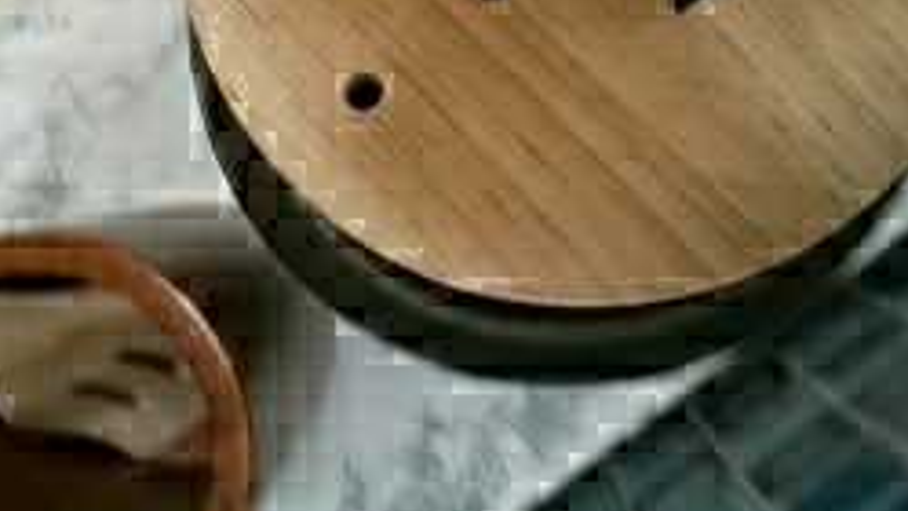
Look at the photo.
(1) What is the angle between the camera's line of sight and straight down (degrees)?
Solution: 5
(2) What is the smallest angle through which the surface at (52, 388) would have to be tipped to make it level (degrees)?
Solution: 75
